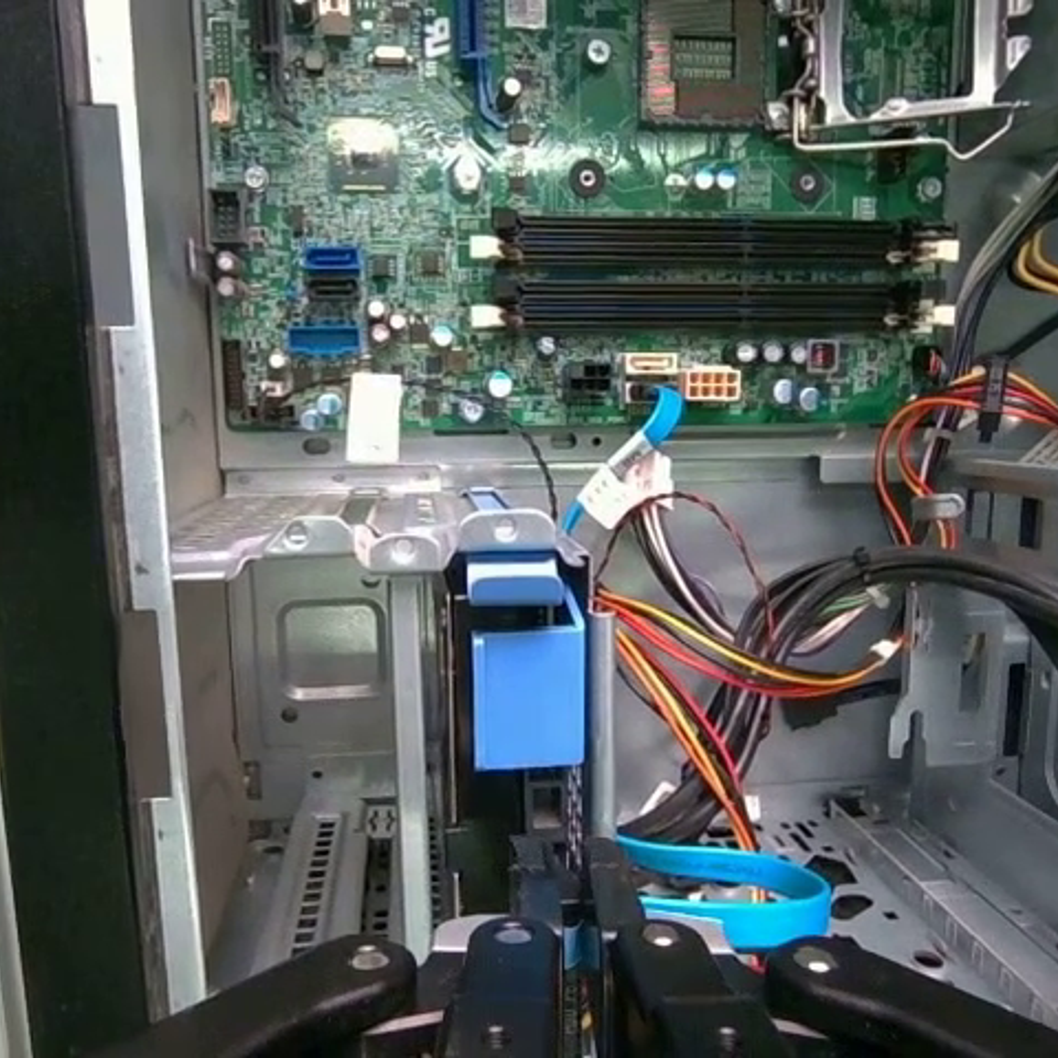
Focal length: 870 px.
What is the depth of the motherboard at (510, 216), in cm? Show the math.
Real span ≈ 24.2 cm
Edge pixels: (210, 216), (940, 216)
Span in the image = 940 - 210 = 730 px
Depth = focal length * real span / span in the image = 870 * 24.2 / 730 = 28.8 cm
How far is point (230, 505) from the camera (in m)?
0.255
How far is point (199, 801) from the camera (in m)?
0.241
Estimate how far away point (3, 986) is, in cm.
32.0
